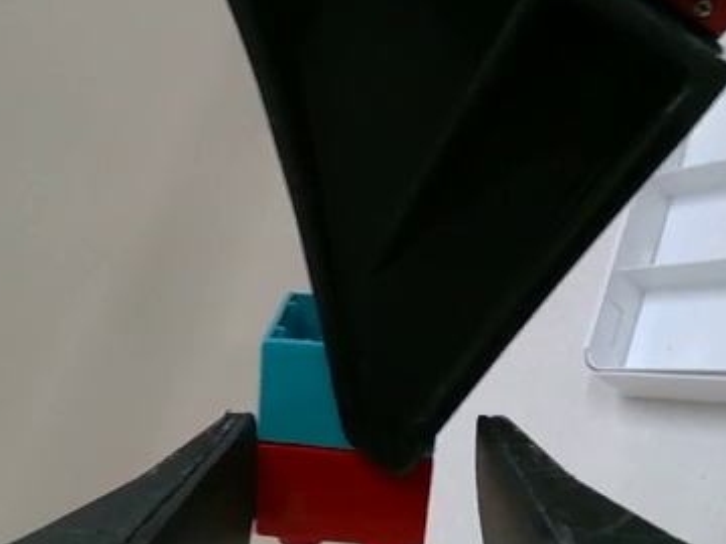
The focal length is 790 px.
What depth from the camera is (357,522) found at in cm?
13.6

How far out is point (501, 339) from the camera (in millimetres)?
116

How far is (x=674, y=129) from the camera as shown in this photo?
93 millimetres

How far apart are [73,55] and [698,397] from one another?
491mm

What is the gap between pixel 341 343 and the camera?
0.408 ft

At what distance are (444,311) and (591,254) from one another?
1.845 ft

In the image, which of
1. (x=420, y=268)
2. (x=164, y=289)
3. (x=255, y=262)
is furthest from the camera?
(x=255, y=262)

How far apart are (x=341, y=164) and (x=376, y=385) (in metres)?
0.04

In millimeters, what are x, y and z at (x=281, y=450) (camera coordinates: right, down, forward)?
(-14, 31, 136)

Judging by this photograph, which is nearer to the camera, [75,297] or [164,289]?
[75,297]

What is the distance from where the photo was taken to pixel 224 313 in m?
0.64

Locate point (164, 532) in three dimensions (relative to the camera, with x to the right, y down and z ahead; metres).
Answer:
(-0.023, 0.031, 0.091)

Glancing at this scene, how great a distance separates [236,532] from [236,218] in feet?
1.75

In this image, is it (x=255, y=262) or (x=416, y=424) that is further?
(x=255, y=262)

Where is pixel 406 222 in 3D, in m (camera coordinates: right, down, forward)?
(0.006, -0.007, 0.113)

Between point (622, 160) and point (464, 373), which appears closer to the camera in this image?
point (622, 160)

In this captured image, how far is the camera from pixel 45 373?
1.828 feet

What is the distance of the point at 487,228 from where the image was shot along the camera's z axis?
0.359 ft

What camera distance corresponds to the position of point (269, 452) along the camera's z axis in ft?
0.45

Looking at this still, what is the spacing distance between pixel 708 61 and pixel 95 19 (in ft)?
1.90

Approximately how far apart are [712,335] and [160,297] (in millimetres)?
399

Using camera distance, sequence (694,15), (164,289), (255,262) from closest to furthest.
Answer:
(694,15) < (164,289) < (255,262)

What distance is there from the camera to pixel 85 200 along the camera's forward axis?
0.58 metres
